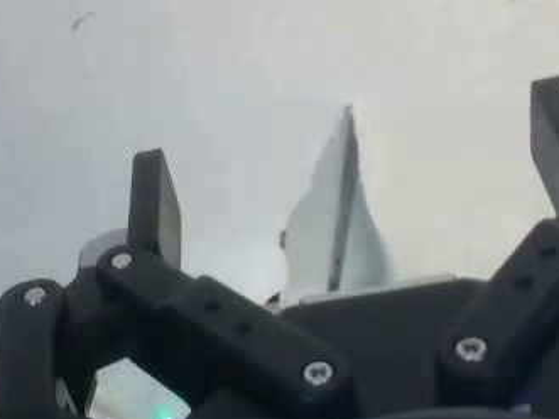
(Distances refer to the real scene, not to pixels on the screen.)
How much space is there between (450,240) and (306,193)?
103 mm

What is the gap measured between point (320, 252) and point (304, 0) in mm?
178

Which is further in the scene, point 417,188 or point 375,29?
point 417,188

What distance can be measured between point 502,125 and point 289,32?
141 millimetres

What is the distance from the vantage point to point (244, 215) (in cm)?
63.3

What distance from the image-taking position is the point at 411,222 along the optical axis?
0.646m

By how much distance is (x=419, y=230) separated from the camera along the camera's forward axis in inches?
25.63

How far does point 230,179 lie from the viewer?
615mm

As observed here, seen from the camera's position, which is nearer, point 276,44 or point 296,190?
point 276,44

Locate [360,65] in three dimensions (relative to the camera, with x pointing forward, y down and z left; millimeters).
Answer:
(572, -78, -44)

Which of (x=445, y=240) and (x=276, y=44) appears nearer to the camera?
(x=276, y=44)

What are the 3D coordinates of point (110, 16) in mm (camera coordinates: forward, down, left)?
(540, -100, 88)

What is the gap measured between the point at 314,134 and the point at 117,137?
4.48 inches

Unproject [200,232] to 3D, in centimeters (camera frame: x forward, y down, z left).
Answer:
(63.9, 1.4, 4.9)

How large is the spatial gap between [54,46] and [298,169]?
15.9 cm

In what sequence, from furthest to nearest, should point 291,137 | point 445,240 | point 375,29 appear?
point 445,240 > point 291,137 > point 375,29

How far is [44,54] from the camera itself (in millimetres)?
551

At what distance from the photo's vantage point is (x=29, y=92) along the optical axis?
56.5 cm

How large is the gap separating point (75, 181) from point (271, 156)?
0.117 m

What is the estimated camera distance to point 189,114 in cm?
58.3

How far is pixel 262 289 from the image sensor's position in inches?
26.53

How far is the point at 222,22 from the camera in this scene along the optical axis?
54.8 cm

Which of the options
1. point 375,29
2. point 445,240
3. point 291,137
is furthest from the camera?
point 445,240
